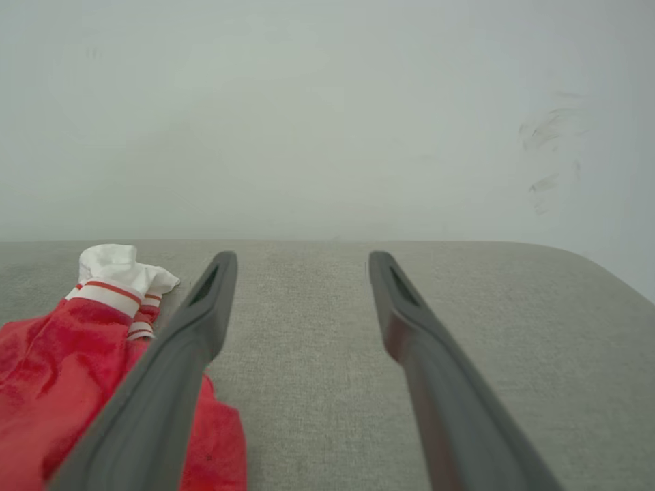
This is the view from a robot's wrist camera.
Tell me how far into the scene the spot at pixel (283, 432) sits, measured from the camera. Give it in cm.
About 20.4 centimeters
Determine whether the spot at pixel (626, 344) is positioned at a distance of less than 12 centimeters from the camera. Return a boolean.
False
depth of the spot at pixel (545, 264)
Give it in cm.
About 41.2 centimeters
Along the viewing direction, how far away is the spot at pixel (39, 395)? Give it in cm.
About 16.4 centimeters
